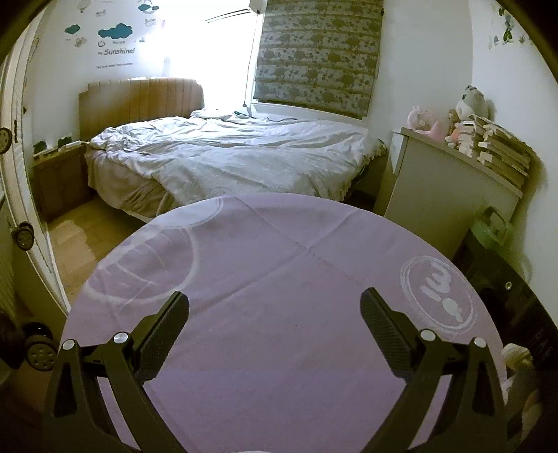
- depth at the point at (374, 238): 0.34 meters
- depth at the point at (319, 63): 1.53 meters
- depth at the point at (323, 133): 1.49 meters
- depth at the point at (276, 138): 1.52 meters
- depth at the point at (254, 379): 0.14 meters
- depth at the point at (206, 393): 0.12 meters
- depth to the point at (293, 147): 1.35 meters
